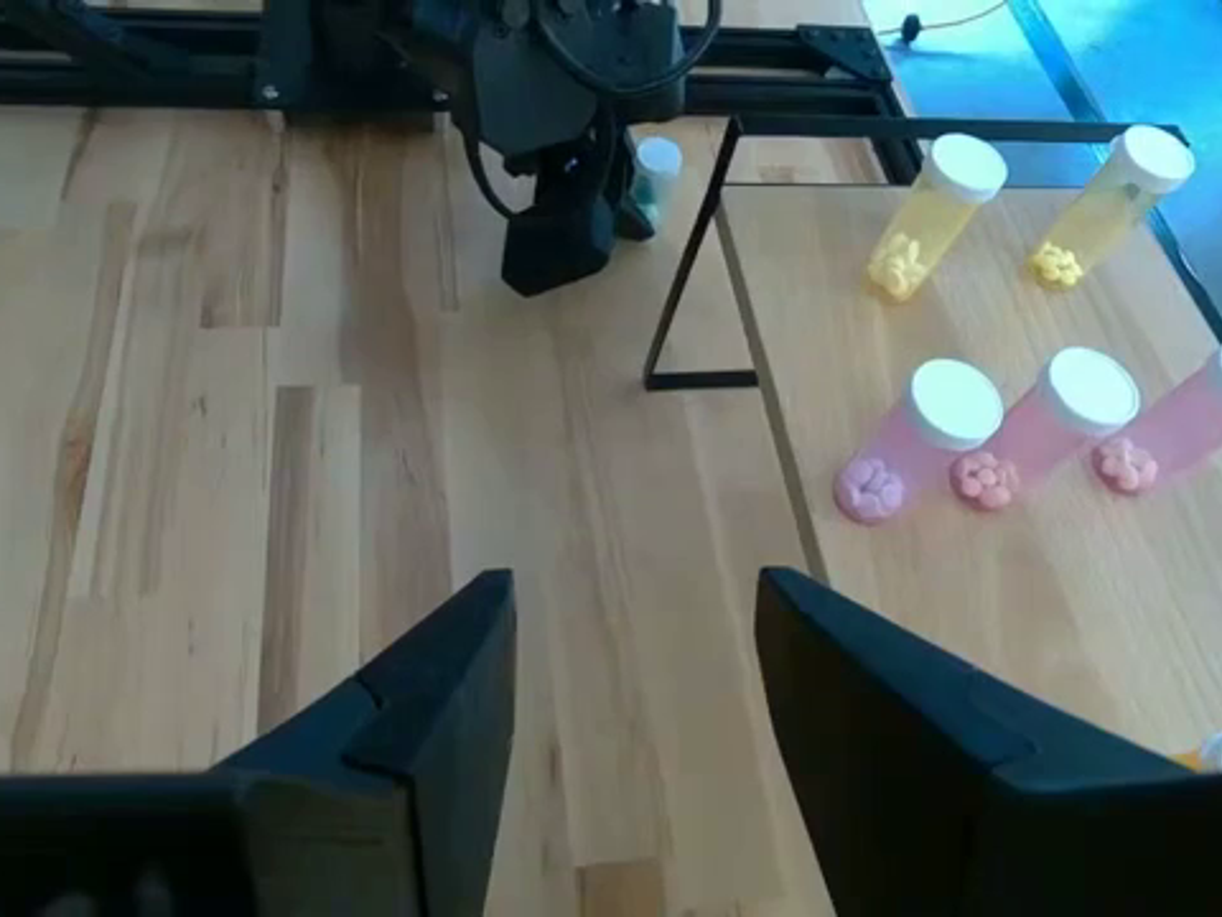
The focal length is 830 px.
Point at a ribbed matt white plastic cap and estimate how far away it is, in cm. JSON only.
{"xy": [1090, 390], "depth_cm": 23.2}
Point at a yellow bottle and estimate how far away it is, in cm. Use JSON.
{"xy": [1146, 169], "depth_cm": 29.2}
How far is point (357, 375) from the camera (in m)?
0.448
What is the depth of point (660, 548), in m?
0.421
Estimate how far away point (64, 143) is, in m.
0.502
